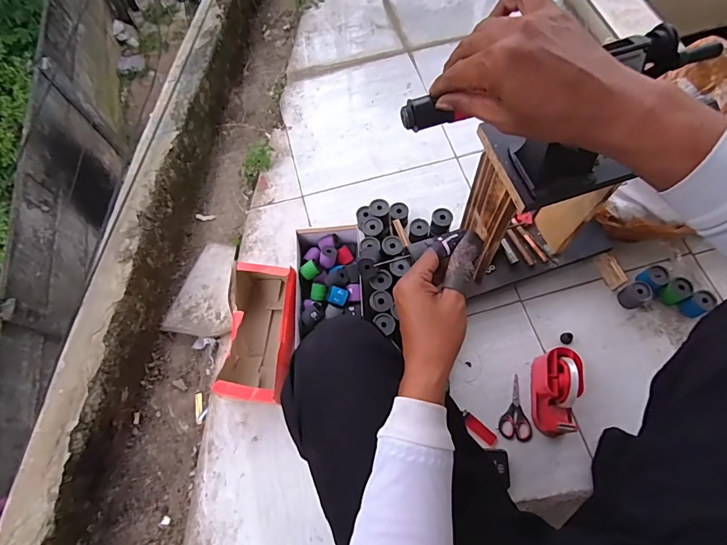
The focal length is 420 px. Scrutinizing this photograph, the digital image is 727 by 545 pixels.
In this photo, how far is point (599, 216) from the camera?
878 millimetres

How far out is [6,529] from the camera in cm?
65.8

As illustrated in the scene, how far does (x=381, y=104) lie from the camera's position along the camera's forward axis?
3.710 feet

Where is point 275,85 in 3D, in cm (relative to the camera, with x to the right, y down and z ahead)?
(-25.5, -54.2, 120.8)

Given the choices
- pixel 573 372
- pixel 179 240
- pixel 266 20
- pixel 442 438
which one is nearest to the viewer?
pixel 442 438

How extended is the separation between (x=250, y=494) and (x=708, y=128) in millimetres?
836

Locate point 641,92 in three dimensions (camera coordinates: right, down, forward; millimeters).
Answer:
(196, -127, 291)

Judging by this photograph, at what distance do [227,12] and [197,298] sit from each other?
2.699ft

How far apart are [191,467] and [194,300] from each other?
346 millimetres

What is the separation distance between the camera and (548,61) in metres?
0.295

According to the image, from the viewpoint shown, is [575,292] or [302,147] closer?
[575,292]

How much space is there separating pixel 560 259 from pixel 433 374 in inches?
22.42

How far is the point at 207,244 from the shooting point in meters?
1.026

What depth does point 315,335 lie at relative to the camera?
0.495 m

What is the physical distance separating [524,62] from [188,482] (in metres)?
0.892

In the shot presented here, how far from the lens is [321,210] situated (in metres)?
1.014

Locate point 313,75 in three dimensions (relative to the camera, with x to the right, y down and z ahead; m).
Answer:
(-0.142, -0.561, 1.182)

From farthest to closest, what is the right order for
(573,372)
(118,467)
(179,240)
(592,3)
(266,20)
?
(266,20), (592,3), (179,240), (118,467), (573,372)

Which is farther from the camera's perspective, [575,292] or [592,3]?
[592,3]

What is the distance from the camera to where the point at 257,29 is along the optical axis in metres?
1.349

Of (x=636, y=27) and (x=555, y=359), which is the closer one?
(x=555, y=359)

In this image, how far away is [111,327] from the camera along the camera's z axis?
31.45 inches

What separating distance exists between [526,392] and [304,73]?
101.3 cm
